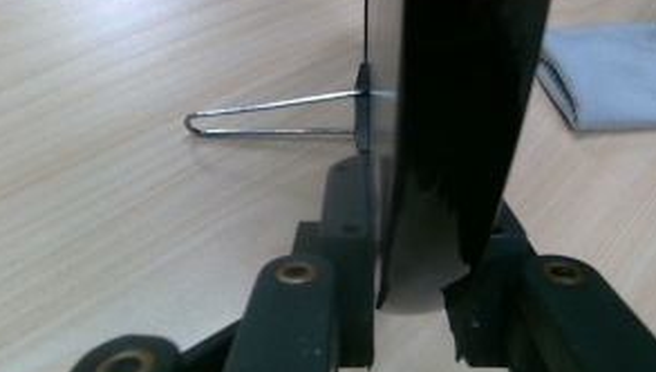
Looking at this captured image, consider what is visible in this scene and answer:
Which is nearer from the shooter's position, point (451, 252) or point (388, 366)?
point (451, 252)

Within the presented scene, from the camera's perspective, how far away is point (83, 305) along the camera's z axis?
16.3cm

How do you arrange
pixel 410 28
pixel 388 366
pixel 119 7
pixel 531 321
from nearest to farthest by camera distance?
pixel 410 28 → pixel 531 321 → pixel 388 366 → pixel 119 7

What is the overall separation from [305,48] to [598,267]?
0.17 metres

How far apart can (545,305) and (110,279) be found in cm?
14.7

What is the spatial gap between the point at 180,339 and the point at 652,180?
222 millimetres

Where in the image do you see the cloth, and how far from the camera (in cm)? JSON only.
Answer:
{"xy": [625, 75], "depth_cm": 24.2}

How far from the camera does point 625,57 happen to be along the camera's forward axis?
248 mm

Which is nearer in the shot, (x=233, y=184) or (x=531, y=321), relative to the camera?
(x=531, y=321)

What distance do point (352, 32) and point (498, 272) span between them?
0.20m

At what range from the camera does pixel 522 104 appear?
5.1 cm

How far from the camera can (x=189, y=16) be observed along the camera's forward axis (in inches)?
9.43

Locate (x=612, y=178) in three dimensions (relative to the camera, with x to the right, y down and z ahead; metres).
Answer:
(0.136, -0.004, 0.224)

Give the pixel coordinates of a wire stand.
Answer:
(263, 117)

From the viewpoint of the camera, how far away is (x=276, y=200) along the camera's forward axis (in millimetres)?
193

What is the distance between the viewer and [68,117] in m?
0.20

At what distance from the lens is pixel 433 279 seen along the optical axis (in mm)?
72

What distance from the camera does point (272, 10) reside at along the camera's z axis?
9.87 inches

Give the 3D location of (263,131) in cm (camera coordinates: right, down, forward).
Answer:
(-2.7, -2.4, 21.0)
